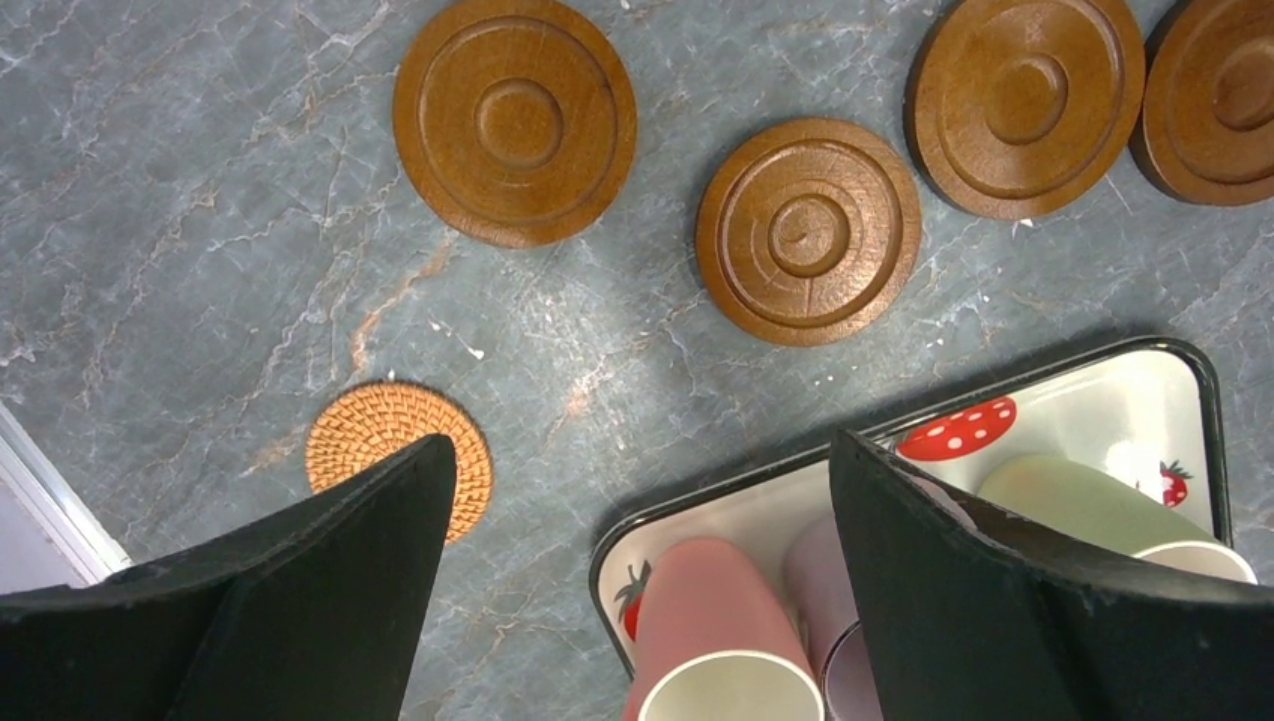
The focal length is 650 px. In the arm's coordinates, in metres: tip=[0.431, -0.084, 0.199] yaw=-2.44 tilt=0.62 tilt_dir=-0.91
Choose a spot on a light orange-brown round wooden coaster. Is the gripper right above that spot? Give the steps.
Light orange-brown round wooden coaster: at (1205, 135)
Going straight down, the gripper lands at: (631, 303)
Offset right in the image ~ 0.276 m
Offset up in the image ~ 0.079 m
Image right, in the arm's axes = (cos(yaw), sin(yaw)) = (cos(-2.44), sin(-2.44)) = (-0.764, -0.645)
Image up, in the arm's axes = (-sin(yaw), cos(yaw)) = (0.645, -0.764)
Move = offset right * image right + offset up * image up = 0.276 * (-0.764, -0.645) + 0.079 * (0.645, -0.764) = (-0.160, -0.238) m
New position = tip + move = (0.431, -0.084) + (-0.160, -0.238) = (0.271, -0.322) m
Length of the move = sqrt((-0.160)**2 + (-0.238)**2) = 0.287 m
Lined up (within 0.02 m)? 0.287 >= 0.02, so no
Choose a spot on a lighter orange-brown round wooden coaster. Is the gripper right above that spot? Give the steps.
Lighter orange-brown round wooden coaster: at (1028, 74)
Going straight down, the gripper lands at: (631, 303)
Offset right in the image ~ 0.185 m
Offset up in the image ~ 0.106 m
Image right, in the arm's axes = (cos(yaw), sin(yaw)) = (cos(-2.44), sin(-2.44)) = (-0.764, -0.645)
Image up, in the arm's axes = (-sin(yaw), cos(yaw)) = (0.645, -0.764)
Move = offset right * image right + offset up * image up = 0.185 * (-0.764, -0.645) + 0.106 * (0.645, -0.764) = (-0.073, -0.200) m
New position = tip + move = (0.431, -0.084) + (-0.073, -0.200) = (0.358, -0.284) m
Length of the move = sqrt((-0.073)**2 + (-0.200)**2) = 0.213 m
Lined up (within 0.02 m)? 0.213 >= 0.02, so no
